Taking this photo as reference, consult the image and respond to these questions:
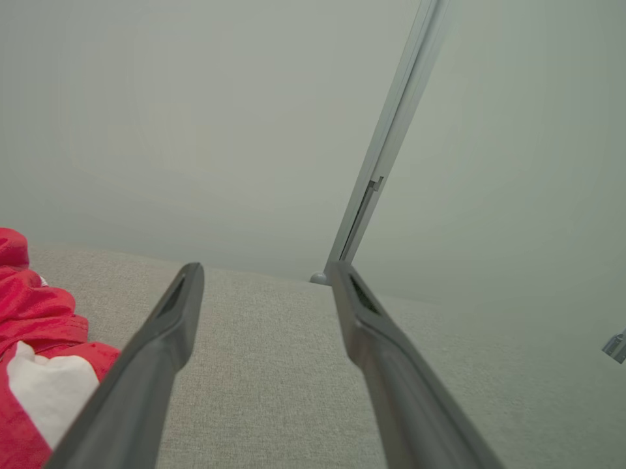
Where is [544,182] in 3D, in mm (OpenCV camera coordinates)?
(539, -122, 797)

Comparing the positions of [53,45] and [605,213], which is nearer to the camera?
[53,45]

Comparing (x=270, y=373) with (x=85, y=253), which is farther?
(x=85, y=253)

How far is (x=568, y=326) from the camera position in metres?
1.00

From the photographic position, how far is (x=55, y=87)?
511 millimetres

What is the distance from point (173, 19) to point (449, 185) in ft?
2.11

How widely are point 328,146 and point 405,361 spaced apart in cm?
62.9

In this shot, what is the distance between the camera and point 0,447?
0.11 meters

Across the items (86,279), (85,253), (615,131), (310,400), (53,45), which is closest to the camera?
(310,400)

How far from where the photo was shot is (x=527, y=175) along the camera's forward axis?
2.569 ft

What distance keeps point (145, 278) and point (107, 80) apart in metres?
0.41

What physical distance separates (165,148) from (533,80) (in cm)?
75.8

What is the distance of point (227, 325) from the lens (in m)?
0.31

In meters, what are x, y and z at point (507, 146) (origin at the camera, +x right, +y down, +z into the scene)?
(0.424, -0.193, 0.747)

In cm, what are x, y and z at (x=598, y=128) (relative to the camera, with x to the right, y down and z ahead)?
(63.8, -23.7, 76.6)

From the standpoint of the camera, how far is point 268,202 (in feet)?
2.23

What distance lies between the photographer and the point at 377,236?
0.78 metres

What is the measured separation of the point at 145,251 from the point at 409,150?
61.4 cm

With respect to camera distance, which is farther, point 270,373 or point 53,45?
point 53,45

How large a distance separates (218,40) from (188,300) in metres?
0.60

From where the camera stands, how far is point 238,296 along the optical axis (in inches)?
14.78

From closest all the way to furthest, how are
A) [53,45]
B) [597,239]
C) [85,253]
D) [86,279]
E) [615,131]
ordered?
[86,279] < [85,253] < [53,45] < [615,131] < [597,239]

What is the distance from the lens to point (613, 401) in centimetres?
42.9
